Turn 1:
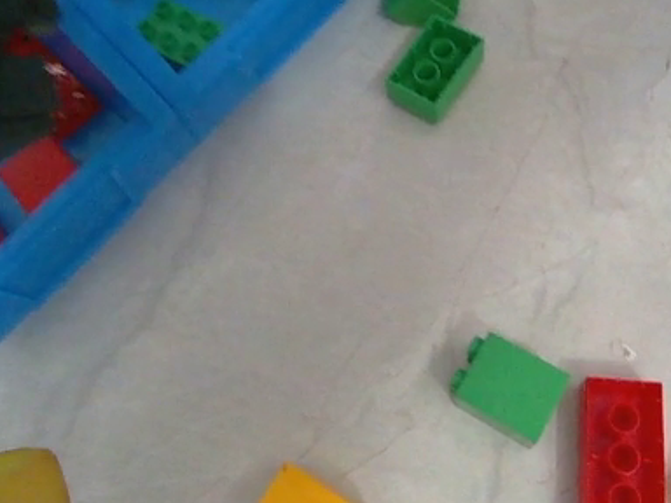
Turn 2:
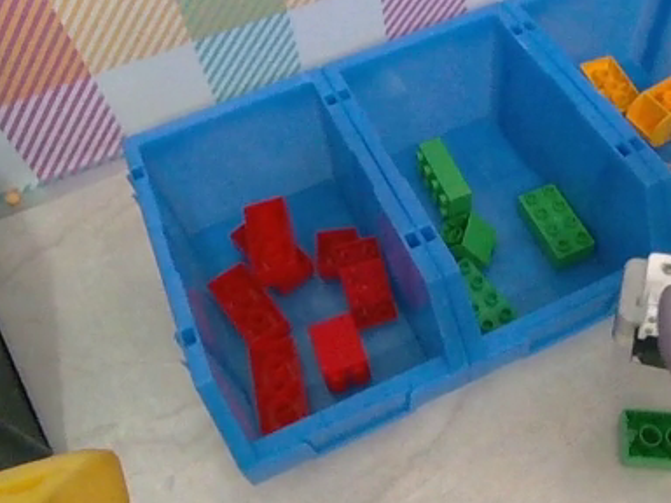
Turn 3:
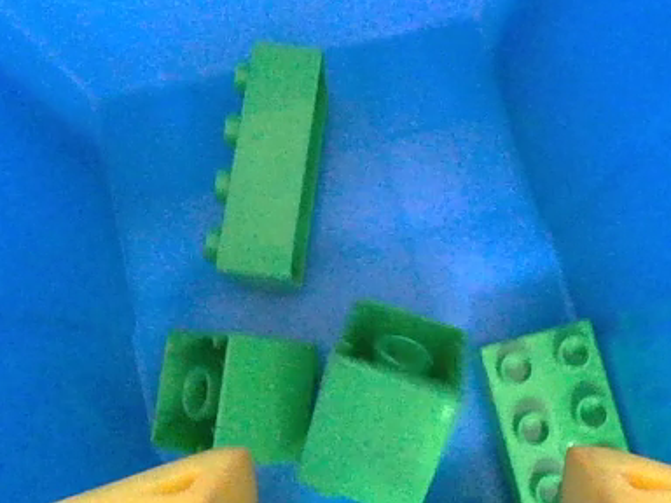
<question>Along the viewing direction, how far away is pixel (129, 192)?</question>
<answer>8.4 inches</answer>
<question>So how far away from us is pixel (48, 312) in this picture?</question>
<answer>6.3 inches</answer>
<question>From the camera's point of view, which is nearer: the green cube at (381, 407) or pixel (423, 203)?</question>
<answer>the green cube at (381, 407)</answer>
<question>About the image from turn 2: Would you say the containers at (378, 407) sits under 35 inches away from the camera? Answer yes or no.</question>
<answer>yes</answer>
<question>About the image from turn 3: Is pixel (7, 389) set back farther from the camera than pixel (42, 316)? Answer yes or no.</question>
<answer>no</answer>
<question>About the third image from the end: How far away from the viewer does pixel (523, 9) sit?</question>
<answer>14.8 inches</answer>
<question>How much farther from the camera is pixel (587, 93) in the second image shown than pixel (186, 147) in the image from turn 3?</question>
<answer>9.6 inches</answer>
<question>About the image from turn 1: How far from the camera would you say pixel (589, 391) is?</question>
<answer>11.2 inches</answer>
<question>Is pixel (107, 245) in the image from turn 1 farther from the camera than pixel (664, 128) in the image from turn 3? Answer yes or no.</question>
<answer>yes</answer>
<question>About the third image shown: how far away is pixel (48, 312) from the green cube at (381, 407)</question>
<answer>3.1 inches</answer>
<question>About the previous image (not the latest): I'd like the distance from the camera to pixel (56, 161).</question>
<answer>25.5 inches</answer>
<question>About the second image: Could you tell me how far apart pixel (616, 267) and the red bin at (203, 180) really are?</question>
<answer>12.4 inches</answer>
